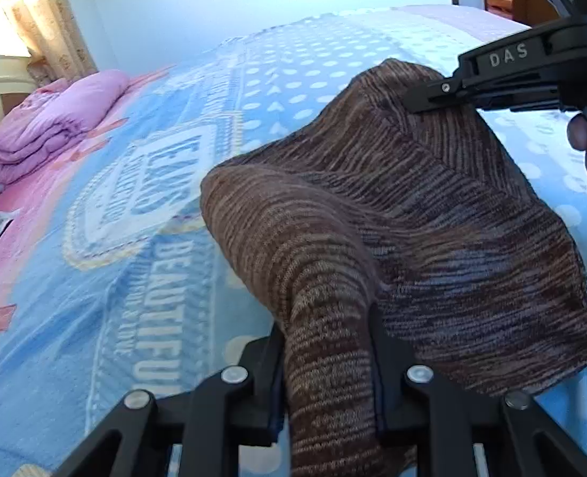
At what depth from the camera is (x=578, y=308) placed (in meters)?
0.111

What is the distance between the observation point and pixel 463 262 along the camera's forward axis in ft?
0.458

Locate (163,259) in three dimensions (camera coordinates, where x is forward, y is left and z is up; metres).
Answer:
(0.321, 0.136, -0.022)

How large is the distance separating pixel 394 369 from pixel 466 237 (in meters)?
0.099

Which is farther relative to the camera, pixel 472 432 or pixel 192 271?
pixel 192 271

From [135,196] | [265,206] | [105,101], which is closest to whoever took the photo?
[265,206]

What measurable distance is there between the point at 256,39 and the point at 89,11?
4.782ft

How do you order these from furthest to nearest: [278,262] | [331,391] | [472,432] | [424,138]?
[424,138] > [278,262] > [331,391] > [472,432]

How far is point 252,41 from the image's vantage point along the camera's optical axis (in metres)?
1.038

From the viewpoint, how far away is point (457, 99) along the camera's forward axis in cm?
16.5

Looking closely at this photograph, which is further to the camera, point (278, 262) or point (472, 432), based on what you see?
point (278, 262)

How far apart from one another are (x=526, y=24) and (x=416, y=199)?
310.0 centimetres

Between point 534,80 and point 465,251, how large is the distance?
9.0 cm

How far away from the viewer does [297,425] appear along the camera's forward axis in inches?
3.06

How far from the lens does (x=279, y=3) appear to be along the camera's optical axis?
5.762ft

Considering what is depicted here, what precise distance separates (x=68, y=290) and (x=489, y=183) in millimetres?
430

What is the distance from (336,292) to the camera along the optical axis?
3.82 inches

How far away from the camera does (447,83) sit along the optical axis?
162 millimetres

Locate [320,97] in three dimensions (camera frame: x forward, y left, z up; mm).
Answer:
(513, -42, 237)

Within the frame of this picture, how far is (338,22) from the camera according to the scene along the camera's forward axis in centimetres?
99.5

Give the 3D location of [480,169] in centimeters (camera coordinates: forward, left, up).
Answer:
(16.4, -10.8, 4.0)

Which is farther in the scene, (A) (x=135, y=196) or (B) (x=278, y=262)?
(A) (x=135, y=196)

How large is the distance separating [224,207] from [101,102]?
1032 mm
